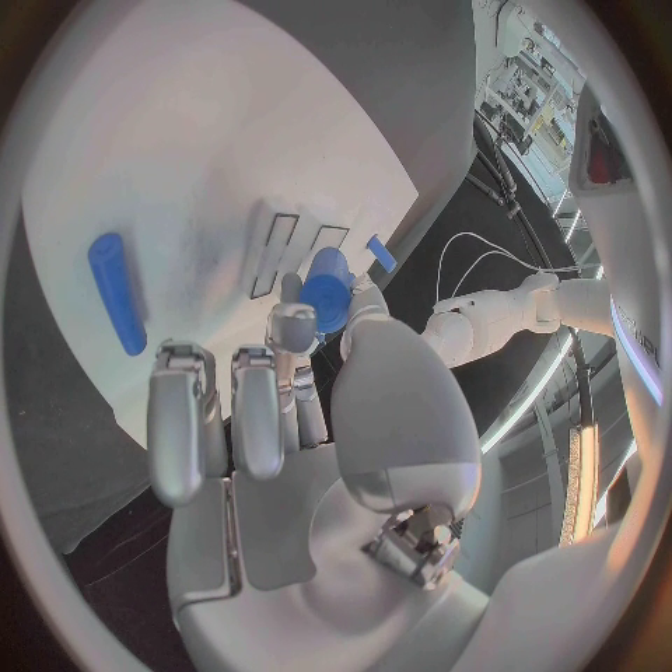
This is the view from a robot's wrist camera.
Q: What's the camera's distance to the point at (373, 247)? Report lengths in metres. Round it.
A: 0.24 m from the camera.
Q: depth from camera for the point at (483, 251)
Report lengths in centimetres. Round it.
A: 49 cm.
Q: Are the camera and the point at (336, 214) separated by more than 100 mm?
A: yep
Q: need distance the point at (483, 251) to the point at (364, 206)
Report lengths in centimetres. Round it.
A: Just about 59 cm.
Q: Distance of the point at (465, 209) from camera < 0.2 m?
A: nope
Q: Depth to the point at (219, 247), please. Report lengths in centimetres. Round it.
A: 9 cm.
